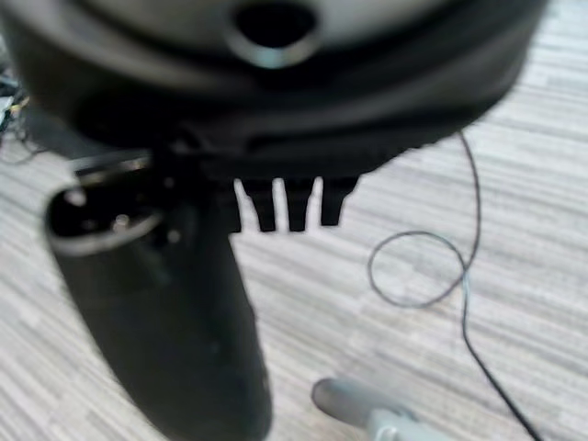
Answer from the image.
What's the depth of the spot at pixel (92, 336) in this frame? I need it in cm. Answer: about 6.8 centimeters
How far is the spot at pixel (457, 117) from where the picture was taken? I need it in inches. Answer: about 2.0 inches
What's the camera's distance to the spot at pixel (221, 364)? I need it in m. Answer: about 0.079 meters
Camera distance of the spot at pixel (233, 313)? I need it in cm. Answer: about 7.9 centimeters
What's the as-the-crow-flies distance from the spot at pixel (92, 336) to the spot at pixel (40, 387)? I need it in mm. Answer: about 971 millimeters
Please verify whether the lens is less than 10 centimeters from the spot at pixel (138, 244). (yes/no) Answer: yes
